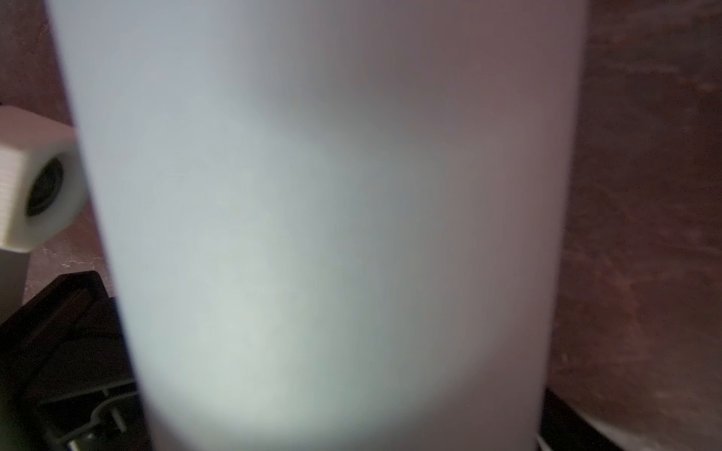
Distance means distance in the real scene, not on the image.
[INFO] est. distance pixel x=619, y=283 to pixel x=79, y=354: 17.7 cm
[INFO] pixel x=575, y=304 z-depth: 8.2 cm
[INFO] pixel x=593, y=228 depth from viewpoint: 7.6 cm
